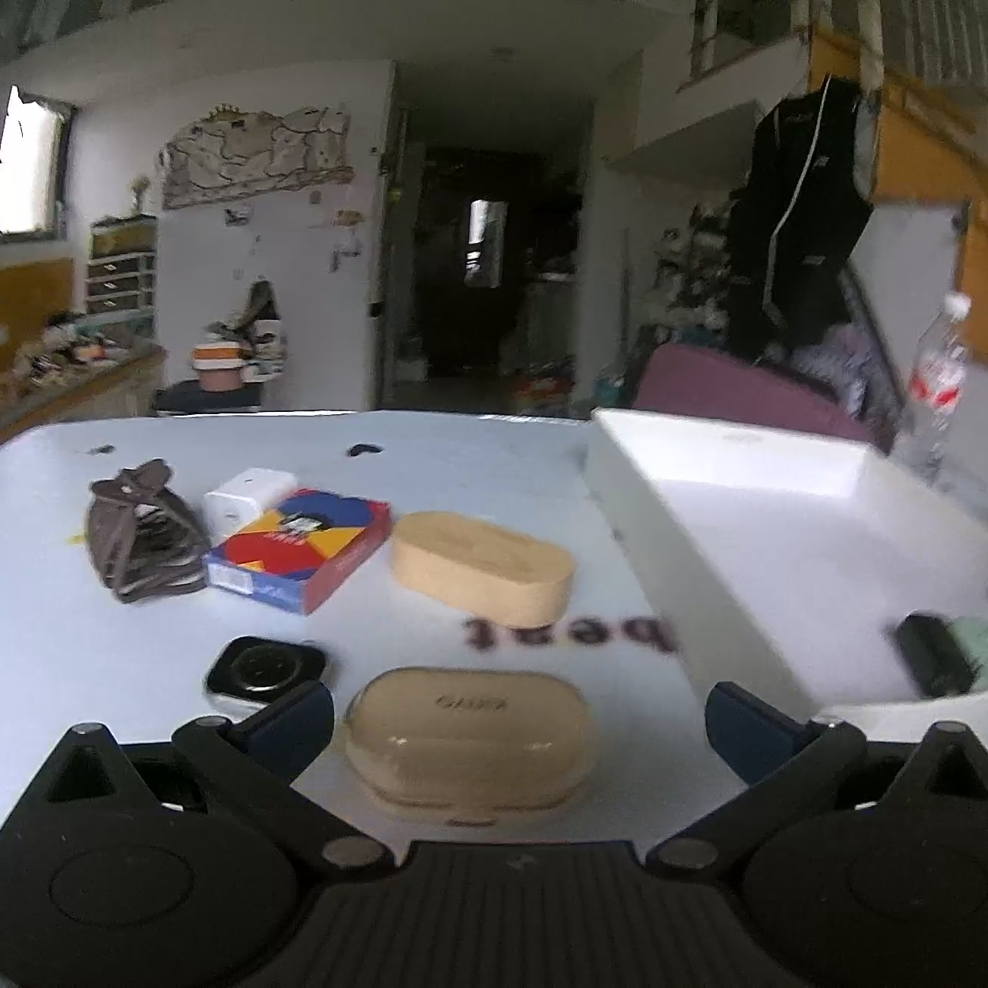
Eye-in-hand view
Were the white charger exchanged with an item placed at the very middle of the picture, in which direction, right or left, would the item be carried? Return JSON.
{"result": "left"}
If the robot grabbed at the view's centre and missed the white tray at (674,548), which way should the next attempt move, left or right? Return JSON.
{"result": "right"}
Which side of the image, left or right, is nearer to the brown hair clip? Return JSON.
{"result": "left"}
